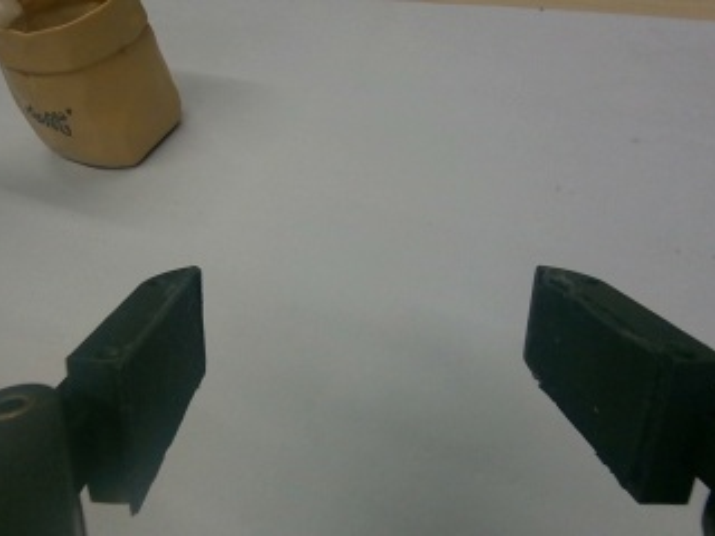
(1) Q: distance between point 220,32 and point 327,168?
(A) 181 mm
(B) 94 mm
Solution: A
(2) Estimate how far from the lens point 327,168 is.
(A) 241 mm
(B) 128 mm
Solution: A
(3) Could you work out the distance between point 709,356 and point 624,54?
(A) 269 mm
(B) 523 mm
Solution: A
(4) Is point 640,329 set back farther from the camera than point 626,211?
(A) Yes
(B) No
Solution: B
